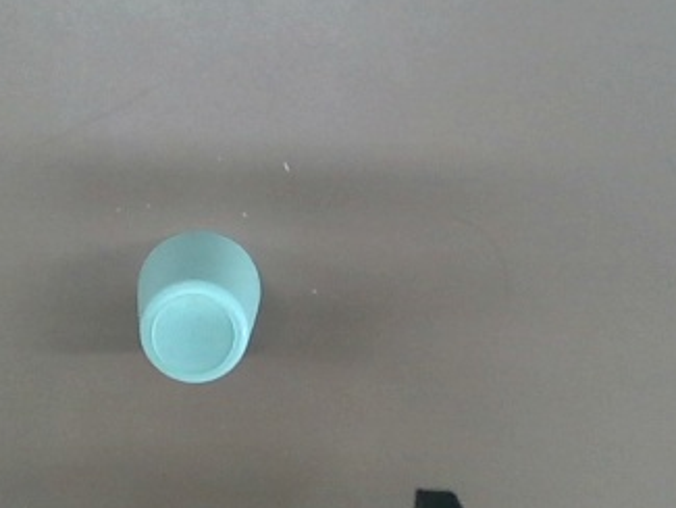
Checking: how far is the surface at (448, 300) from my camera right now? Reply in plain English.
The surface at (448, 300) sits about 519 millimeters away.
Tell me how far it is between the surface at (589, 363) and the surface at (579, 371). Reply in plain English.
It comes to 8 millimeters.
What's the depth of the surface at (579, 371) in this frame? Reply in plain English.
The surface at (579, 371) sits about 543 millimeters away.
